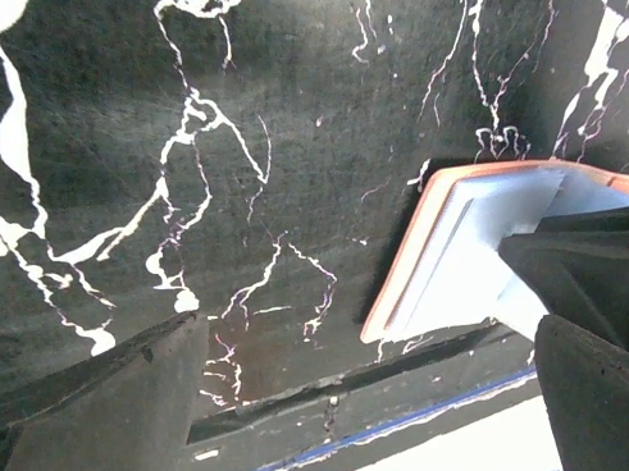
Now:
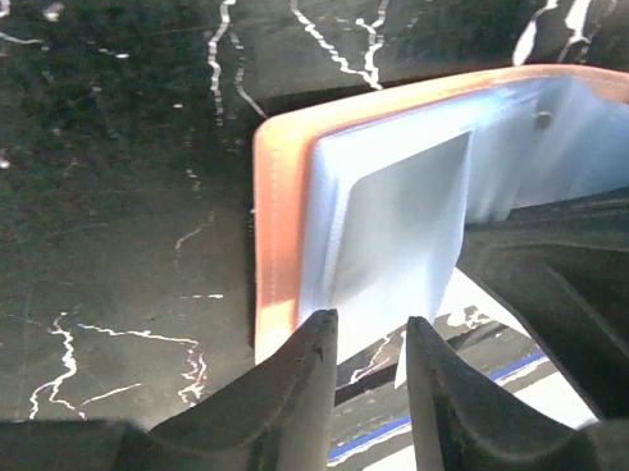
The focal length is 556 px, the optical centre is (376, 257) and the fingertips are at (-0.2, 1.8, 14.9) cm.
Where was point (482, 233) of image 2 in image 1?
[522, 238]
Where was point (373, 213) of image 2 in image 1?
[470, 224]
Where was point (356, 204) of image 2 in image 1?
[465, 215]
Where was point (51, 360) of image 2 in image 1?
[260, 267]
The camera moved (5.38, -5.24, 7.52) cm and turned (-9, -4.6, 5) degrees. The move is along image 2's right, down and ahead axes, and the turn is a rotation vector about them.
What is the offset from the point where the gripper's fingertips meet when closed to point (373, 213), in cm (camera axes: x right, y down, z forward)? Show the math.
Match in image 1: (470, 224)
Lens distortion: small
With the camera's turn undone = (470, 224) rotated by (9, 4.6, -5) degrees = (512, 123)
Shift in x = 512 - 373 = 139 px
Pixels from centre = 512 - 376 = 136 px
Depth = (focal length * move right - pixels from centre * move ahead) / shift = (556 * 5.38 - 136 * 7.52) / 139 = (2991.28 - 1022.72) / 139 = 1968.56 / 139 = 14.2 cm
Right of the camera = (x - centre x) * depth / focal length = (373 - 376) * 14.2 / 556 = -0.1 cm
Down from the camera = (y - centre y) * depth / focal length = (213 - 257) * 14.2 / 556 = -1.1 cm
Offset = (right, down, depth) - fingertips = (-0.1, -1.1, 14.2) - (-0.2, 1.8, 14.9) = (0.1, -2.9, -0.7) cm
Would the fingertips close on that exact spot? no
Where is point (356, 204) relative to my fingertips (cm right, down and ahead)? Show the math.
Match in image 1: (465, 215)
Lens distortion: small
With the camera's turn undone = (465, 215) rotated by (9, 4.6, -5) degrees = (506, 114)
Shift in x = 506 - 356 = 150 px
Pixels from centre = 506 - 376 = 130 px
Depth = (focal length * move right - pixels from centre * move ahead) / shift = (556 * 5.38 - 130 * 7.52) / 150 = (2991.28 - 977.6) / 150 = 2013.68 / 150 = 13.4 cm
Right of the camera = (x - centre x) * depth / focal length = (356 - 376) * 13.4 / 556 = -0.5 cm
Down from the camera = (y - centre y) * depth / focal length = (204 - 257) * 13.4 / 556 = -1.3 cm
Offset = (right, down, depth) - fingertips = (-0.5, -1.3, 13.4) - (-0.2, 1.8, 14.9) = (-0.3, -3.1, -1.5) cm
Would the fingertips close on that exact spot? no
